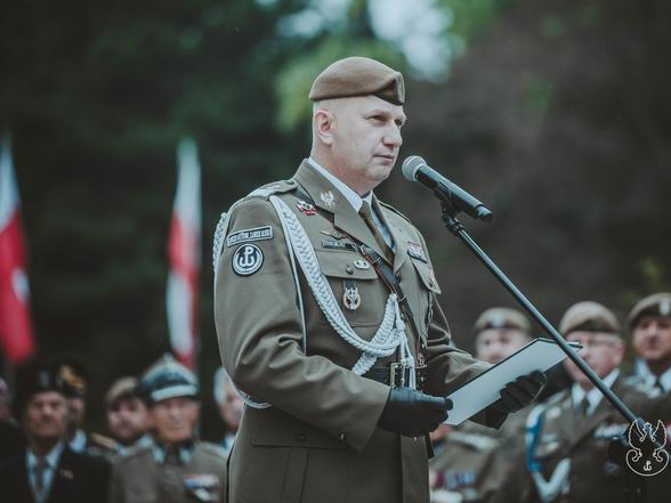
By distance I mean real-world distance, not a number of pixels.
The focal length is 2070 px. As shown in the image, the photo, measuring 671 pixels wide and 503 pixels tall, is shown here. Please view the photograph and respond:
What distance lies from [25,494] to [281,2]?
3653 cm

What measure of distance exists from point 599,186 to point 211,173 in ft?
51.7

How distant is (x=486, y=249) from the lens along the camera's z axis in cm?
3445

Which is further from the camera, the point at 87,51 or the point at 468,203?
the point at 87,51

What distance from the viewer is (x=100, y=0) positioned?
4978 cm

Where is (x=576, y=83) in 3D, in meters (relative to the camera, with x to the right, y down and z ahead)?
(3.87, -2.69, 33.18)

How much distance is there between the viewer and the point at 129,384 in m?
18.6

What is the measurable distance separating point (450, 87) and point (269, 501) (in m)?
30.3

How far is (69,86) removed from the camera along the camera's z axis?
4690 centimetres

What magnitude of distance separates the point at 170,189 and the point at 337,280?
40.1 meters

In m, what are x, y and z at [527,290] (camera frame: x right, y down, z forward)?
(3.05, 0.61, 32.80)

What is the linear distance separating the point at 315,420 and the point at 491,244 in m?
28.0

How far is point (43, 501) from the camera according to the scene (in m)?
13.8

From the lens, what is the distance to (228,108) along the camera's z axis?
47.6 meters

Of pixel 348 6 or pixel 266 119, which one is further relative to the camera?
pixel 266 119

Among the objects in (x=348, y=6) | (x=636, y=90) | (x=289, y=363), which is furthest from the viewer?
(x=348, y=6)

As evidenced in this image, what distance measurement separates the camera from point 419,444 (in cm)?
758

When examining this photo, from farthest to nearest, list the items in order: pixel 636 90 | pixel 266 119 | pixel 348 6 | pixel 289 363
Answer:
pixel 266 119
pixel 348 6
pixel 636 90
pixel 289 363

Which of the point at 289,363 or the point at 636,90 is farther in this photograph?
the point at 636,90

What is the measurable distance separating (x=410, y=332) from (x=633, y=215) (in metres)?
24.4

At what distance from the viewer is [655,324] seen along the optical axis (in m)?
14.4

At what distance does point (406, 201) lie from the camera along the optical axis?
120 feet

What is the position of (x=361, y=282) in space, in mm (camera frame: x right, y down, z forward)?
(92, 111, 7442)
